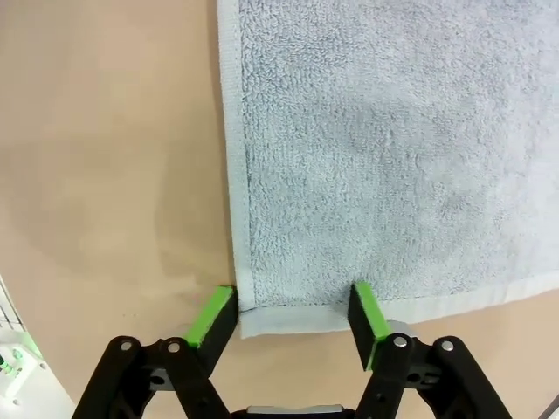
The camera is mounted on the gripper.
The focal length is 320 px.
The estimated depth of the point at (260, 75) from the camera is 4.3 inches.
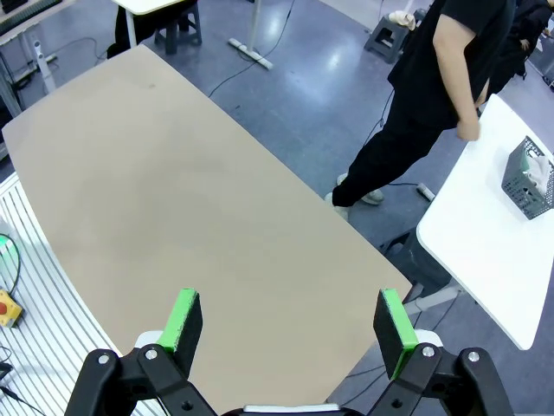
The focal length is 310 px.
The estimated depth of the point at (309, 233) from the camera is 29.6 inches.
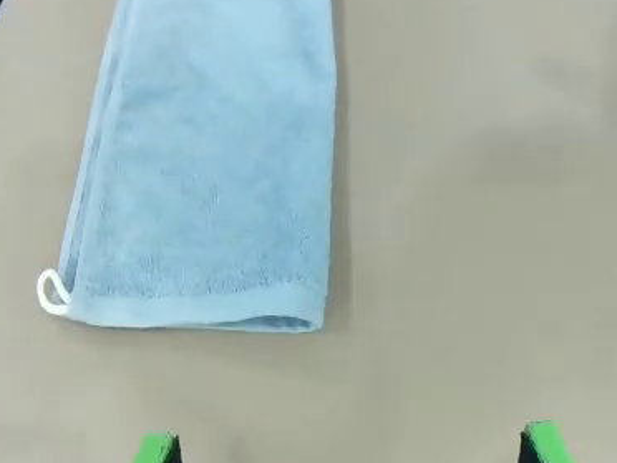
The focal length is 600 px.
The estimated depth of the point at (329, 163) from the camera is 15.5 inches.
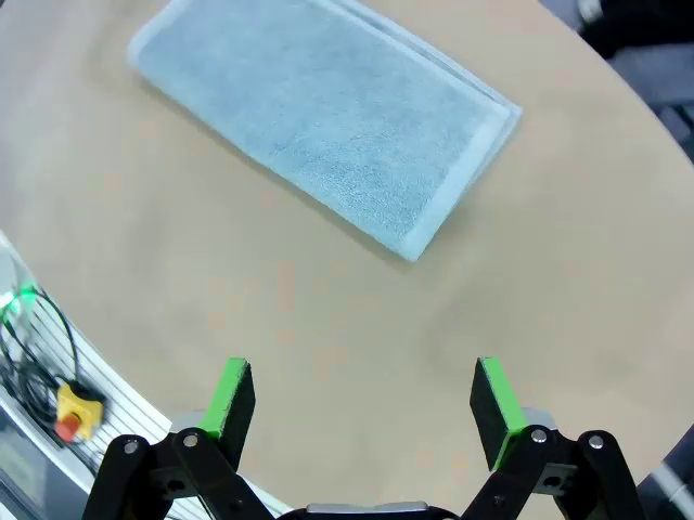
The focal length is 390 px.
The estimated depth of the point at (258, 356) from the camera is 14.8 inches.
